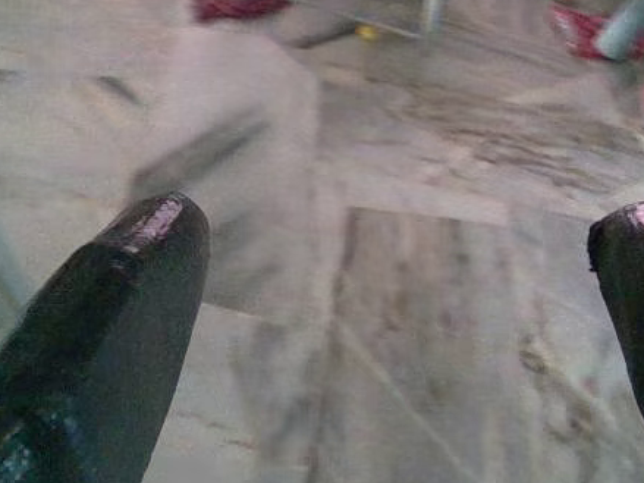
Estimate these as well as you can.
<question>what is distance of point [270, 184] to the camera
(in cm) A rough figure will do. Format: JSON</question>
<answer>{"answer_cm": 108}</answer>
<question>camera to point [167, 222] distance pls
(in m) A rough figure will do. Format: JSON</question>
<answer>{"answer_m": 0.09}</answer>
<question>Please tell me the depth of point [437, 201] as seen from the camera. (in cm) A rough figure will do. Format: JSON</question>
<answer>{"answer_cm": 112}</answer>
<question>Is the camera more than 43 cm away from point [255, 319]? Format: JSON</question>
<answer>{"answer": true}</answer>
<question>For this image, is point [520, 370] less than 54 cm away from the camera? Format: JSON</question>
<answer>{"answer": false}</answer>
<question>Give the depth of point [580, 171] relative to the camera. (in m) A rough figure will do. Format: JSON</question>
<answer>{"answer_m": 1.23}</answer>
